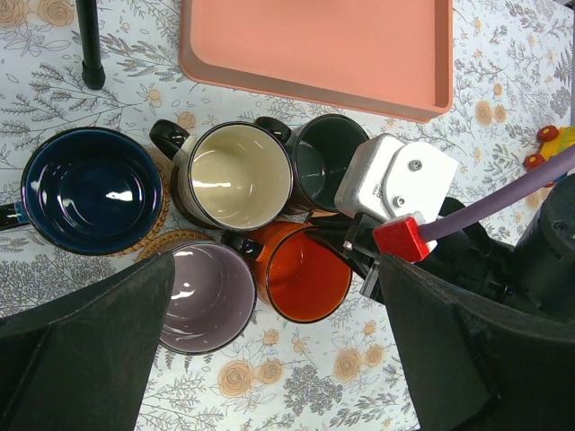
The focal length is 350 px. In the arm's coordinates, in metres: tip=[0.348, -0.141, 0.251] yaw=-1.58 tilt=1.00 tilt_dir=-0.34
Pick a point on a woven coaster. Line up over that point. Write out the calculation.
Woven coaster: at (171, 238)
Where the gripper would land: (199, 249)
Offset right in the image ≈ -0.008 m
Offset up in the image ≈ 0.007 m
Image right, in the arm's axes = (cos(yaw), sin(yaw)) = (cos(-1.58), sin(-1.58)) = (-0.009, -1.000)
Image up, in the arm's axes = (-sin(yaw), cos(yaw)) = (1.000, -0.009)
Move = offset right * image right + offset up * image up = -0.008 * (-0.009, -1.000) + 0.007 * (1.000, -0.009) = (0.007, 0.008) m
New position = tip + move = (0.348, -0.141) + (0.007, 0.008) = (0.355, -0.133) m
Length of the move = sqrt(0.007^2 + 0.008^2) = 0.011 m
Already lined up (within 0.02 m)? 0.011 < 0.02, so yes
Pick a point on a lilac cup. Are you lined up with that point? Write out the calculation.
Lilac cup: at (214, 295)
Where the gripper would land: (199, 249)
Offset right in the image ≈ 0.033 m
Offset up in the image ≈ -0.051 m
Image right, in the arm's axes = (cos(yaw), sin(yaw)) = (cos(-1.58), sin(-1.58)) = (-0.009, -1.000)
Image up, in the arm's axes = (-sin(yaw), cos(yaw)) = (1.000, -0.009)
Move = offset right * image right + offset up * image up = 0.033 * (-0.009, -1.000) + (-0.051) * (1.000, -0.009) = (-0.051, -0.033) m
New position = tip + move = (0.348, -0.141) + (-0.051, -0.033) = (0.297, -0.174) m
Length of the move = sqrt((-0.051)^2 + (-0.033)^2) = 0.061 m
Lined up (within 0.02 m)? 0.061 >= 0.02, so no
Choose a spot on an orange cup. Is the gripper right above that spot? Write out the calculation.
Orange cup: at (302, 280)
Where the gripper would land: (199, 249)
Offset right in the image ≈ 0.118 m
Offset up in the image ≈ -0.037 m
Image right, in the arm's axes = (cos(yaw), sin(yaw)) = (cos(-1.58), sin(-1.58)) = (-0.009, -1.000)
Image up, in the arm's axes = (-sin(yaw), cos(yaw)) = (1.000, -0.009)
Move = offset right * image right + offset up * image up = 0.118 * (-0.009, -1.000) + (-0.037) * (1.000, -0.009) = (-0.038, -0.118) m
New position = tip + move = (0.348, -0.141) + (-0.038, -0.118) = (0.310, -0.259) m
Length of the move = sqrt((-0.038)^2 + (-0.118)^2) = 0.124 m
Lined up (within 0.02 m)? 0.124 >= 0.02, so no
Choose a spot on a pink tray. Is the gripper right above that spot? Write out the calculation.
Pink tray: at (372, 56)
Where the gripper would land: (199, 249)
Offset right in the image ≈ 0.227 m
Offset up in the image ≈ 0.234 m
Image right, in the arm's axes = (cos(yaw), sin(yaw)) = (cos(-1.58), sin(-1.58)) = (-0.009, -1.000)
Image up, in the arm's axes = (-sin(yaw), cos(yaw)) = (1.000, -0.009)
Move = offset right * image right + offset up * image up = 0.227 * (-0.009, -1.000) + 0.234 * (1.000, -0.009) = (0.232, -0.229) m
New position = tip + move = (0.348, -0.141) + (0.232, -0.229) = (0.580, -0.370) m
Length of the move = sqrt(0.232^2 + (-0.229)^2) = 0.326 m
Lined up (within 0.02 m)? 0.326 >= 0.02, so no
